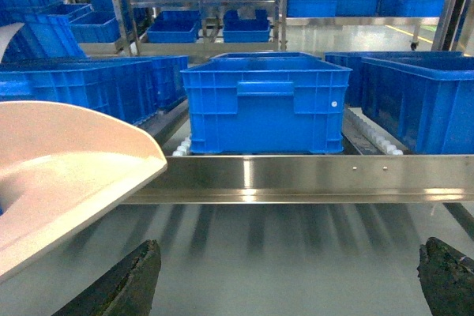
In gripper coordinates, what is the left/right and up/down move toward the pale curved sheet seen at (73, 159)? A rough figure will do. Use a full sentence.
The gripper should go 200 millimeters to the left and 68 millimeters down.
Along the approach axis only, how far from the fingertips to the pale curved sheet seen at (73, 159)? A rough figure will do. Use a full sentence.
In the gripper's forward direction, the gap from the tips to the pale curved sheet seen at (73, 159) measures 206 millimeters.
